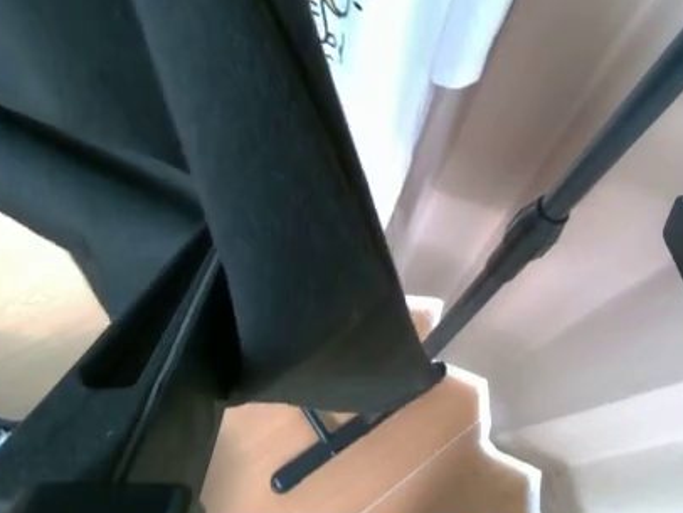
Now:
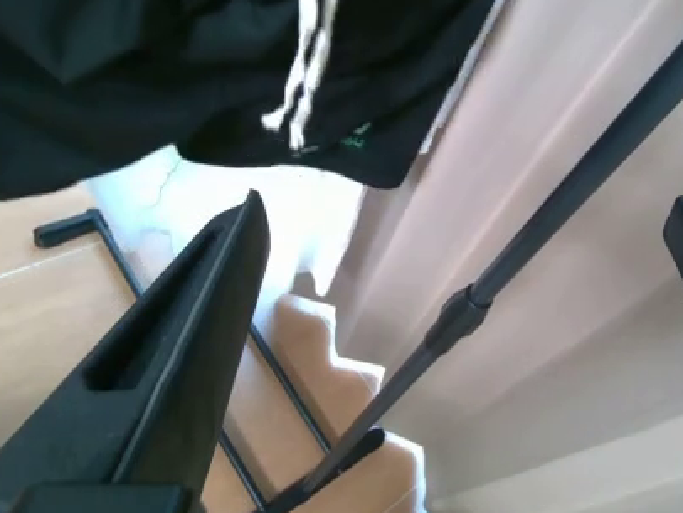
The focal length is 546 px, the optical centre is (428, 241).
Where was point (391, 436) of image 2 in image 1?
[452, 369]
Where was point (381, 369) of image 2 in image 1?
[439, 301]
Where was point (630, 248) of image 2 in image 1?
out of view
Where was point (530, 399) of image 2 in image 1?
[601, 333]
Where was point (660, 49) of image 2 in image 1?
out of view
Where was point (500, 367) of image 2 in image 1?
[567, 299]
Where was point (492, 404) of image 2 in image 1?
[557, 338]
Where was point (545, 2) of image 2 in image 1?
out of view
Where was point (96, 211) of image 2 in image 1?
hidden
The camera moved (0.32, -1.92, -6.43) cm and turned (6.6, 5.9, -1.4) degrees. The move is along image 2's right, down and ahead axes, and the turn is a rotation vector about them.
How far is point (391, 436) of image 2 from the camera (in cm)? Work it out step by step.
Match in image 1: (452, 369)
Lens distortion: small
Without the rotation = (452, 369) rotated by (-6.6, -5.9, 1.4) degrees = (391, 438)
Parallax in y = 438 - 436 = 2 px, too small to triangulate
Depth ≈ 119.7 cm
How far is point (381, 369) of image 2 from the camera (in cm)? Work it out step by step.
Match in image 1: (439, 301)
Lens distortion: small
Without the rotation = (439, 301) rotated by (-6.6, -5.9, 1.4) degrees = (380, 366)
Parallax in y = 366 - 369 = -3 px, too small to triangulate
Depth ≈ 123.8 cm
